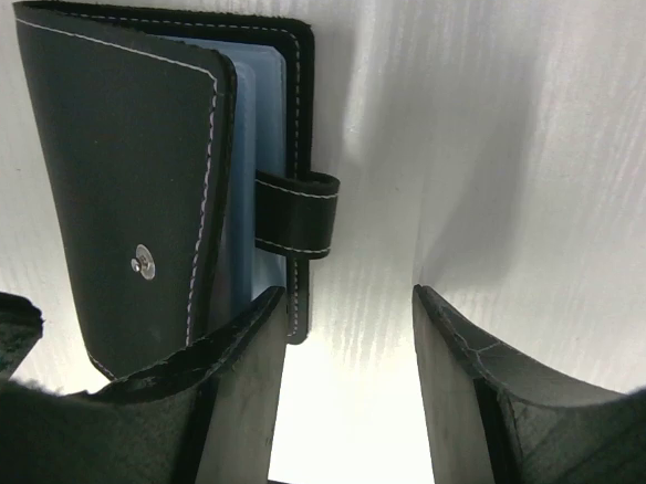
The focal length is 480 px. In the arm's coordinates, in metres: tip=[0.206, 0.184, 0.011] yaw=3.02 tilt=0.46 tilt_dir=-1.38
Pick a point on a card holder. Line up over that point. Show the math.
Card holder: at (132, 90)
Going straight down, the gripper lands at: (350, 284)
Error right in the image ≈ -0.042 m
Error up in the image ≈ 0.065 m
Image right, in the arm's axes = (cos(yaw), sin(yaw)) = (cos(3.02), sin(3.02)) = (-0.993, 0.121)
Image up, in the arm's axes = (-sin(yaw), cos(yaw)) = (-0.121, -0.993)
Move = error right · image right + error up · image up = -0.042 · (-0.993, 0.121) + 0.065 · (-0.121, -0.993) = (0.034, -0.070) m
New position = tip + move = (0.206, 0.184) + (0.034, -0.070) = (0.240, 0.114) m
Distance to move = √(0.034² + (-0.070)²) = 0.078 m
Lined up already (within 0.02 m)? 0.078 ≥ 0.02, so no
